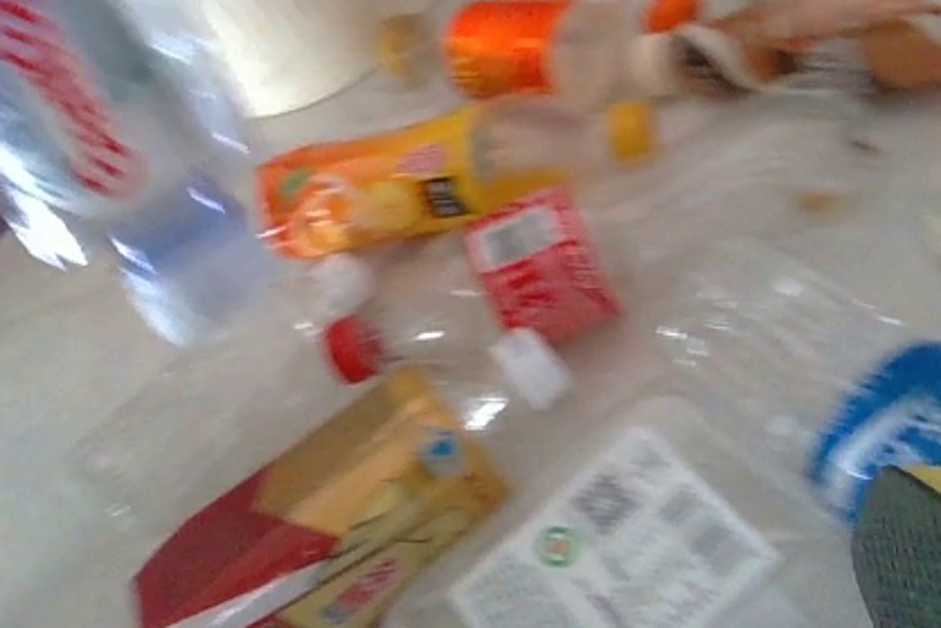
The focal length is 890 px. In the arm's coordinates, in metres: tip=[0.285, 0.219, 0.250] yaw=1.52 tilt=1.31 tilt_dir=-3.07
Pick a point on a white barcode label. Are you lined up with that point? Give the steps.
White barcode label: pixel (606, 581)
Going straight down, the gripper lands: below the image
Gap right in the image: about -0.024 m
Gap up in the image: about 0.071 m
Image right, in the arm's axes = (cos(yaw), sin(yaw)) = (cos(1.52), sin(1.52)) = (0.051, 0.999)
Image up, in the arm's axes = (-sin(yaw), cos(yaw)) = (-0.999, 0.051)
Move = gap right * image right + gap up * image up = -0.024 * (0.051, 0.999) + 0.071 * (-0.999, 0.051) = (-0.072, -0.020) m
New position = tip + move = (0.285, 0.219) + (-0.072, -0.020) = (0.213, 0.199) m
Length of the move = sqrt((-0.072)^2 + (-0.020)^2) = 0.075 m
Lined up (within 0.02 m)? 0.075 >= 0.02, so no
